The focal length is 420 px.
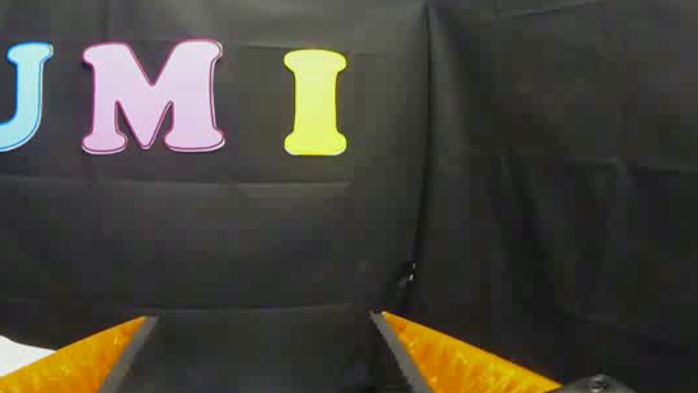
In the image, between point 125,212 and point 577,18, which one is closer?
point 577,18

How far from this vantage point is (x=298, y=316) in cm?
117.8

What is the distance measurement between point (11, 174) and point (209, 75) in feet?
2.023

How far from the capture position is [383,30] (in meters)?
1.102

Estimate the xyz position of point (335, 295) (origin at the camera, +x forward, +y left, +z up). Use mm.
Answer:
(1202, 31, -331)

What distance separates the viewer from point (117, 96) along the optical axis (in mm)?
901

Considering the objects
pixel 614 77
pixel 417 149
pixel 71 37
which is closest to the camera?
pixel 614 77

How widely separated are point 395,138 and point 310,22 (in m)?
0.432

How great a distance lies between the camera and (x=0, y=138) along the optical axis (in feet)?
2.625

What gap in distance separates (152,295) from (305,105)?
0.717 metres

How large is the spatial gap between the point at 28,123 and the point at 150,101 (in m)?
0.341

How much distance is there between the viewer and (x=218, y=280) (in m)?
1.078

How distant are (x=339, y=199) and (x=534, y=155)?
527 mm

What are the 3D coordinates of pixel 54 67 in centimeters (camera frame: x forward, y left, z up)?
(82.3, 73.3, 35.2)

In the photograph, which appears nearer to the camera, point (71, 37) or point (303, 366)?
point (71, 37)

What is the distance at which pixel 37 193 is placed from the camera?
868mm

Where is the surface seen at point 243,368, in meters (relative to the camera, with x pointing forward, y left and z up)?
(1.161, 0.288, -0.615)

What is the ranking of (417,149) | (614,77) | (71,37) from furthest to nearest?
(417,149) → (71,37) → (614,77)

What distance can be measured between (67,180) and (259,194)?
50.2 cm

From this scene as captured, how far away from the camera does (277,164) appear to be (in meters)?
1.071

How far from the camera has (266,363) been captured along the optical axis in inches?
46.52

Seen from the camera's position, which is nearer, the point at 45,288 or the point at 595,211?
the point at 595,211

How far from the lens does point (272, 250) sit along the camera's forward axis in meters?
1.110
